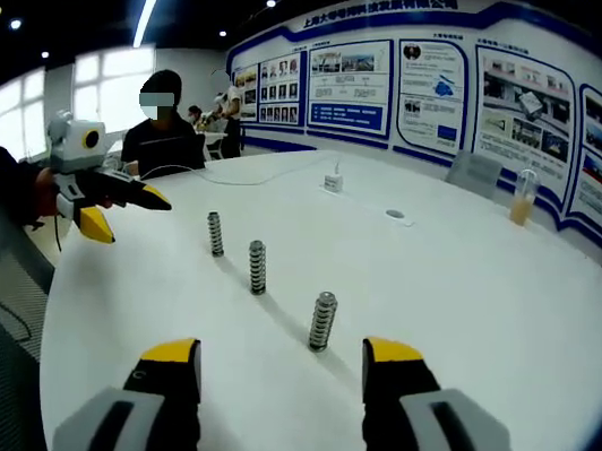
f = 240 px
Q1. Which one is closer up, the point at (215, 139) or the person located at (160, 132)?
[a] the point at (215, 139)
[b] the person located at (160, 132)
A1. [b] the person located at (160, 132)

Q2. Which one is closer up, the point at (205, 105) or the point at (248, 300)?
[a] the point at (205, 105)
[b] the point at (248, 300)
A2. [b] the point at (248, 300)

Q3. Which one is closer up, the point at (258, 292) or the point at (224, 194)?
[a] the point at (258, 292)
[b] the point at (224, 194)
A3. [a] the point at (258, 292)

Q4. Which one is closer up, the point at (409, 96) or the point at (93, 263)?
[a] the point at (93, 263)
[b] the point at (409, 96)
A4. [a] the point at (93, 263)

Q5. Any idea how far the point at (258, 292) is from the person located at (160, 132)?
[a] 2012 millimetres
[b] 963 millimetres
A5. [b] 963 millimetres

